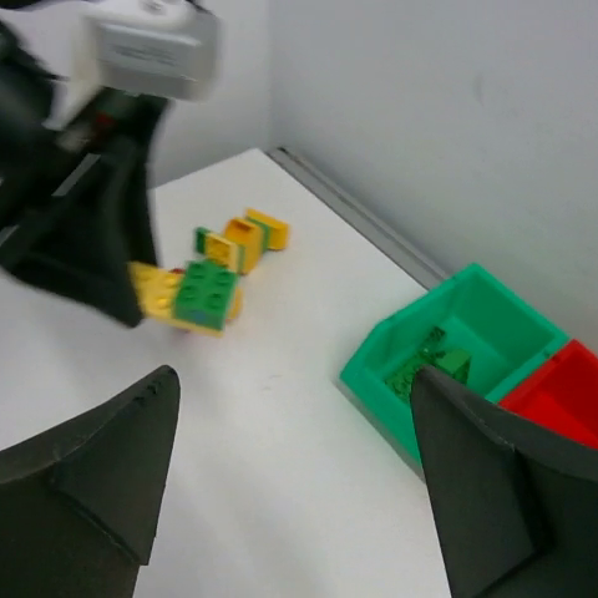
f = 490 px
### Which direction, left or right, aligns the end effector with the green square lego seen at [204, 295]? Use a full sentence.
From the hand's current position, the green square lego seen at [204, 295] is to the left.

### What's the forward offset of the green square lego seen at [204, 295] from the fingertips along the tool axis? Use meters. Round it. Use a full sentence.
To be level with the green square lego seen at [204, 295], the gripper must still advance 0.11 meters.

